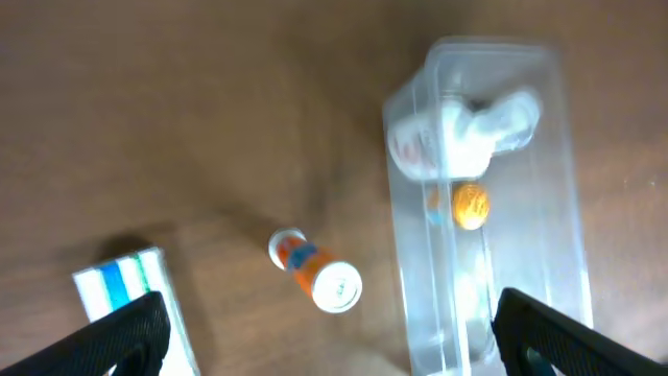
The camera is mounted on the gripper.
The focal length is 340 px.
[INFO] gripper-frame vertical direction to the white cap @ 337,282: down
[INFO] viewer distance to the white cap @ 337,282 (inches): 7.1
